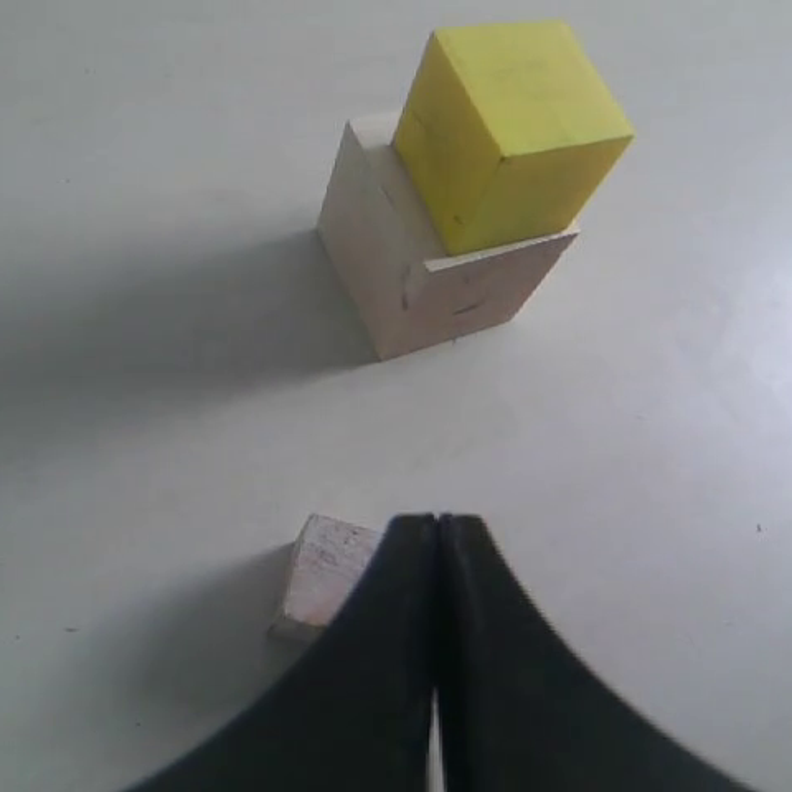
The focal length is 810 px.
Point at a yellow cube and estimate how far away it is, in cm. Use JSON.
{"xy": [510, 132], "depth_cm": 28.3}
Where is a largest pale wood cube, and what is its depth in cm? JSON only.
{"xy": [418, 296], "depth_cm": 34.0}
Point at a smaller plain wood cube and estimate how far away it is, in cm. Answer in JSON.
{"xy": [334, 551], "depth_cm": 30.0}
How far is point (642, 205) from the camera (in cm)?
49.6
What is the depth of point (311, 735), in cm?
6.5
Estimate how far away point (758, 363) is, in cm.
46.6
